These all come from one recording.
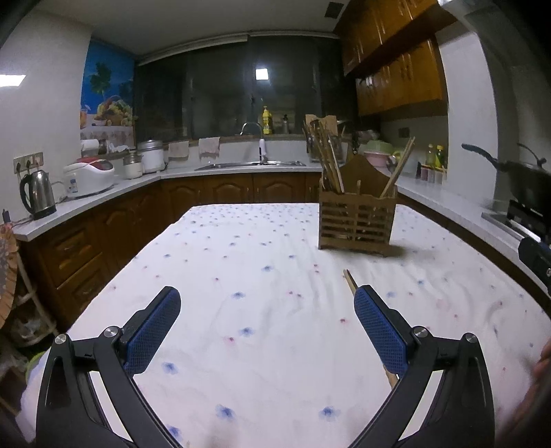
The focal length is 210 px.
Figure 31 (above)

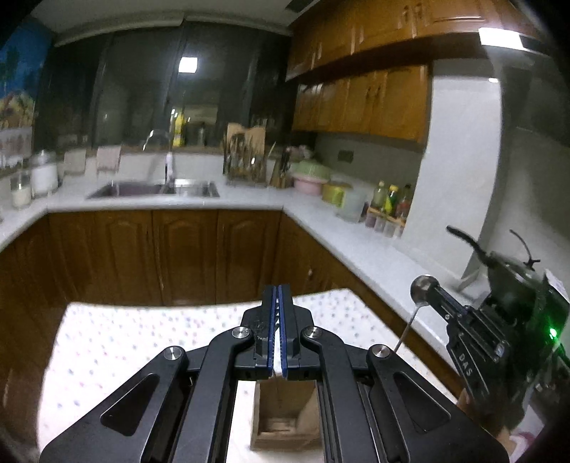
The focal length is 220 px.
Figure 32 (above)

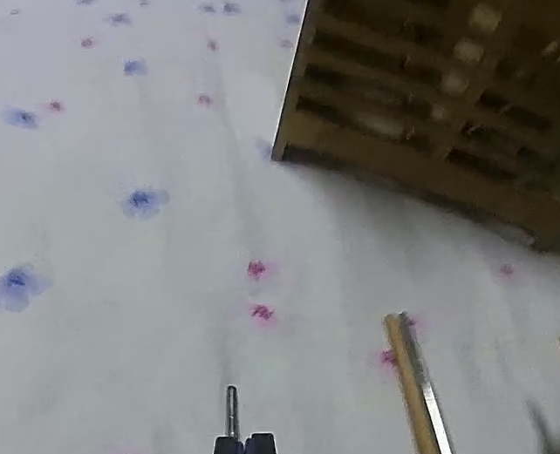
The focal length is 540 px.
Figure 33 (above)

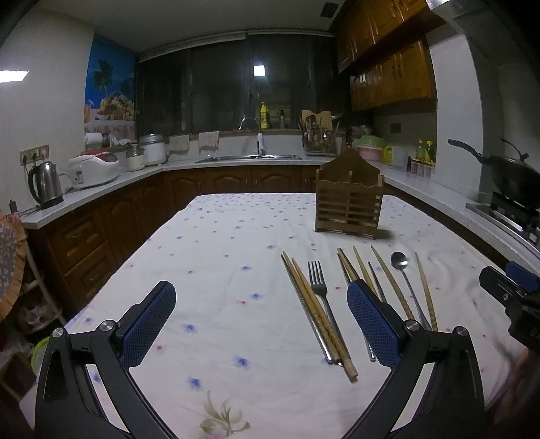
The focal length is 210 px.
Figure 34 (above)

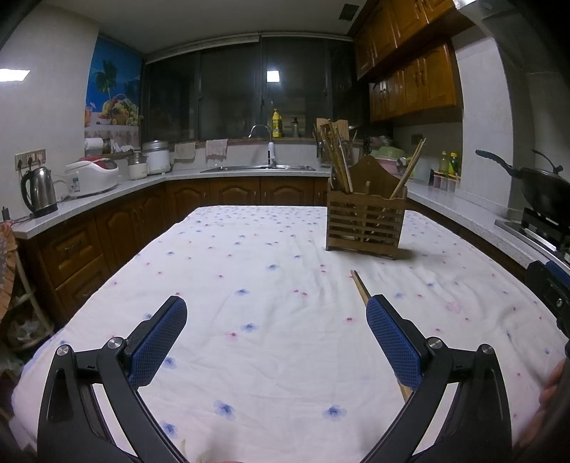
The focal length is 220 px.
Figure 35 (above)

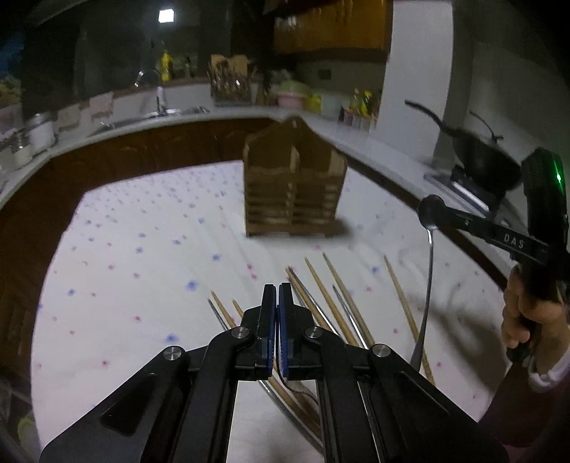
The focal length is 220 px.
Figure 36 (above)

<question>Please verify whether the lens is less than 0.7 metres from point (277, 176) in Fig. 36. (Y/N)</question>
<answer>Y</answer>
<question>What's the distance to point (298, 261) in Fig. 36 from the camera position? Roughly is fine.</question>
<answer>0.3 metres</answer>
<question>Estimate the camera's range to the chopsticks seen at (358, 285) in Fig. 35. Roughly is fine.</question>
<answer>0.3 metres</answer>
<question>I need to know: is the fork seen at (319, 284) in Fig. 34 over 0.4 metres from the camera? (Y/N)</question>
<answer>N</answer>
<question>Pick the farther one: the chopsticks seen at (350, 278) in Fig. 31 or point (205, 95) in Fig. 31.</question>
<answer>point (205, 95) in Fig. 31</answer>
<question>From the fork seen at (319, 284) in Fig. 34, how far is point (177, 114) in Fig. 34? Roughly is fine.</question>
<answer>2.3 metres</answer>
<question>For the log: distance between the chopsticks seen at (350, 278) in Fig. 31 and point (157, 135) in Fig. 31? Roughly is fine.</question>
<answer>2.4 metres</answer>
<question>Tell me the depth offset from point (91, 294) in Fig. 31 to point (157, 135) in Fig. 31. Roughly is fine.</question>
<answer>1.2 metres</answer>
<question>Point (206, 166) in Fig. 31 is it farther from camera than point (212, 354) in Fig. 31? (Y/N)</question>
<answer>Y</answer>
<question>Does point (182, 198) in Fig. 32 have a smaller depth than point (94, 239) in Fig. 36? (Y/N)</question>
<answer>N</answer>
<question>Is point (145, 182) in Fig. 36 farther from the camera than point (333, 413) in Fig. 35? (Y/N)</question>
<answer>Y</answer>
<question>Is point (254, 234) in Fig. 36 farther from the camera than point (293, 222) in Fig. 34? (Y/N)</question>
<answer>N</answer>
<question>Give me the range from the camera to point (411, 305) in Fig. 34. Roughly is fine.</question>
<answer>0.2 metres</answer>
